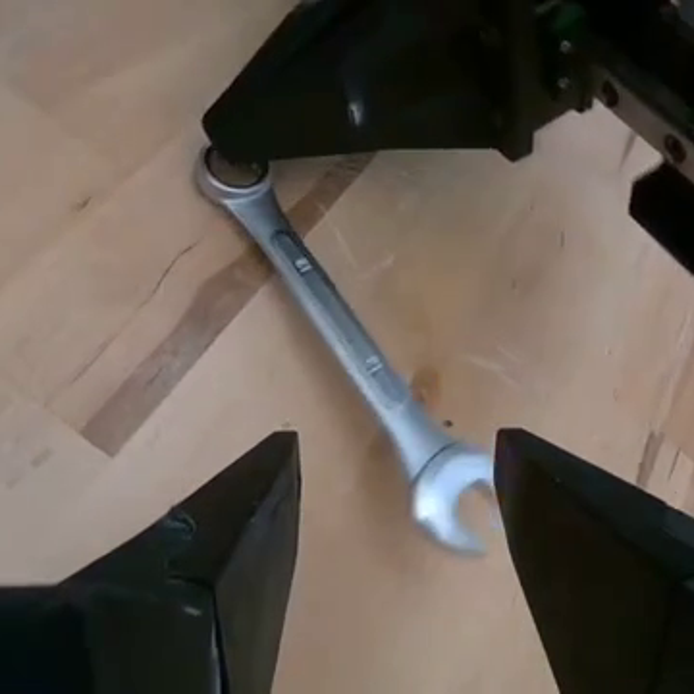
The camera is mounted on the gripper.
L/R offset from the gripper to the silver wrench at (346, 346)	left 0.4 inches
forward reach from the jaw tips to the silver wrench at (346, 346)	2.1 inches
